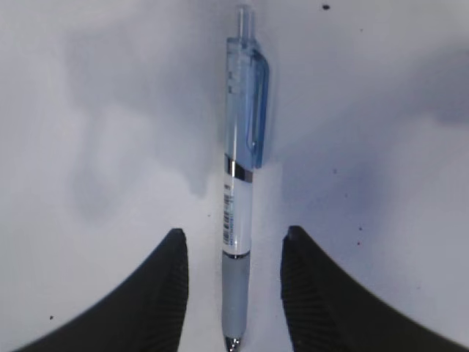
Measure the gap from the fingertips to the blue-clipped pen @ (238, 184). The blue-clipped pen @ (238, 184) sits 0.024 m from the gripper's fingertips.
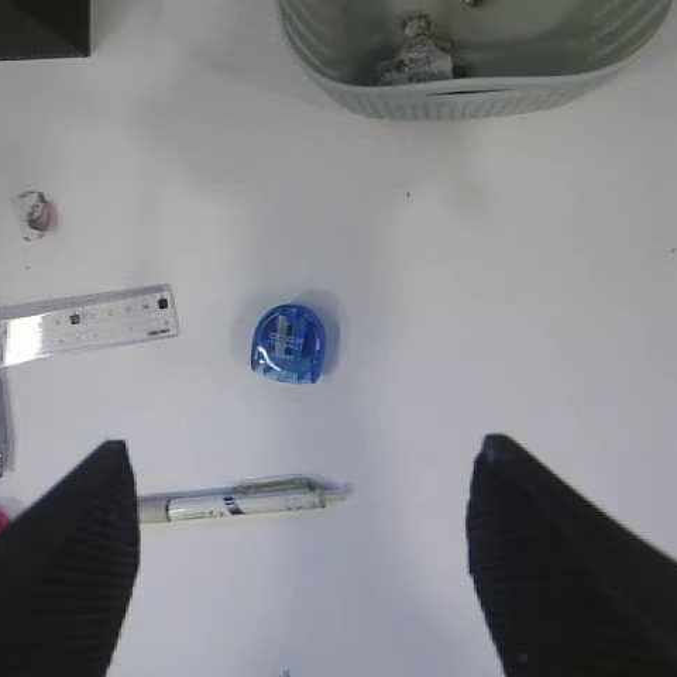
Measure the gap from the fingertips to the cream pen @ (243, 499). The cream pen @ (243, 499) sits 0.255 m from the gripper's fingertips.
